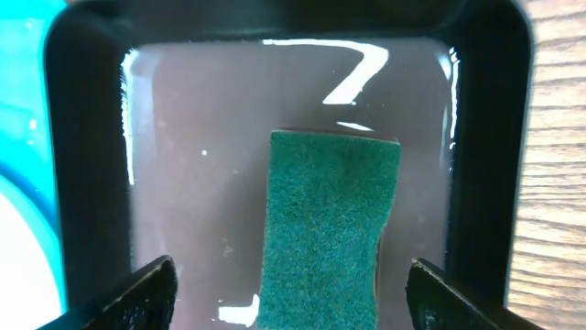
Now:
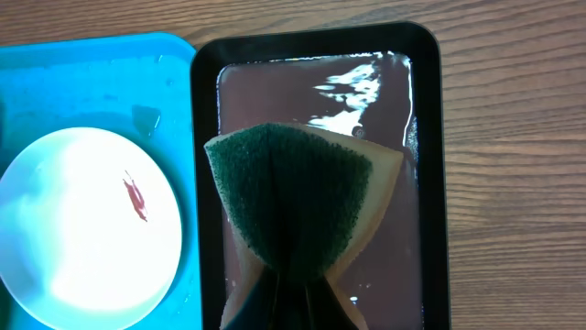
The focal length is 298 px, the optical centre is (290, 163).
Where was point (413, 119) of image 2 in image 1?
[451, 159]
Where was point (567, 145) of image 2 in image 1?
out of view
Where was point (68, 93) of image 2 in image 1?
out of view
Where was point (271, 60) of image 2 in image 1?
[219, 38]
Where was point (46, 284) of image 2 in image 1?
out of view
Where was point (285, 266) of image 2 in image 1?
moved
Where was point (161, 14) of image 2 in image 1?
out of view
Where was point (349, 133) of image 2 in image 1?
hidden
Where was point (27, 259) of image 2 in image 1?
out of view
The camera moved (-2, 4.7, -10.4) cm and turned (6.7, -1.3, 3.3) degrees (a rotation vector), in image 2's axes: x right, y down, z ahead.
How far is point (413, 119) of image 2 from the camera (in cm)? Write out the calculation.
Match in image 1: (451, 159)
Lens distortion: small
With the camera's turn undone = (451, 159) rotated by (-6.7, 1.3, -3.3) degrees = (461, 184)
Parallax in y = 184 − 119 = 65 px
Pixels from centre = 184 − 163 = 21 px
Depth = (focal length × move down − pixels from centre × move ahead) ÷ parallax = (298 × 4.7 − 21 × (-10.4)) ÷ 65 = (1400.6 − (-218.4)) ÷ 65 = 1619 ÷ 65 = 24.9 cm
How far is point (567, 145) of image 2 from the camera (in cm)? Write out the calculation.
Match in image 1: out of view, so can't triangulate
Depth ≈ 23.8 cm
